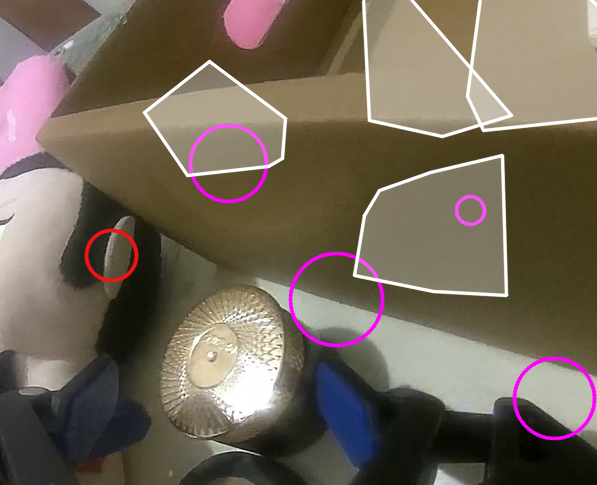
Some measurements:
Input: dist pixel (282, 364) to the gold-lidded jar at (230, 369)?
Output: 1.9 centimetres
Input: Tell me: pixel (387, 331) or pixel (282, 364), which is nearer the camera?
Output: Pixel (282, 364)
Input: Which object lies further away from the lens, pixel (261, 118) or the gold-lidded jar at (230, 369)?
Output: The gold-lidded jar at (230, 369)
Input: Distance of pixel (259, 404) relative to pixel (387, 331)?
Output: 6.4 centimetres
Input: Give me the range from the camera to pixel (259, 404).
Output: 16.4 centimetres
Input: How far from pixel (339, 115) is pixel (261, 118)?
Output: 1.9 centimetres
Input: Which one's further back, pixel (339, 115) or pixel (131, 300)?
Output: Pixel (131, 300)
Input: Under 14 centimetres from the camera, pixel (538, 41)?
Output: No
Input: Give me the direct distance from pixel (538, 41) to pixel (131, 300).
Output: 24.1 centimetres
